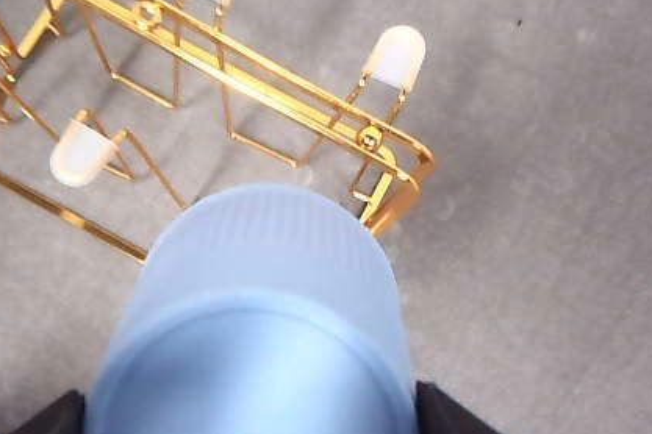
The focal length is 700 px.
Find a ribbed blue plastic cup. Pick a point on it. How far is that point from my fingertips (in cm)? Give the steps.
Where the fingertips would meet: at (252, 411), depth ≈ 12.3 cm
Ribbed blue plastic cup: at (254, 433), depth ≈ 11.9 cm
Forward = object depth − fingertip depth = 11.9 − 12.3 = -0.4 cm
Right of the fingertips ≈ 0.0 cm
Down from the fingertips ≈ 0.3 cm
Total distance = √(forward² + right² + down²) = √((-0.4)² + 0.0² + 0.3²) = 0.5 cm
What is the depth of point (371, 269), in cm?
14.5
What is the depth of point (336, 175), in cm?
41.7
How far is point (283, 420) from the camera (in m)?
0.12
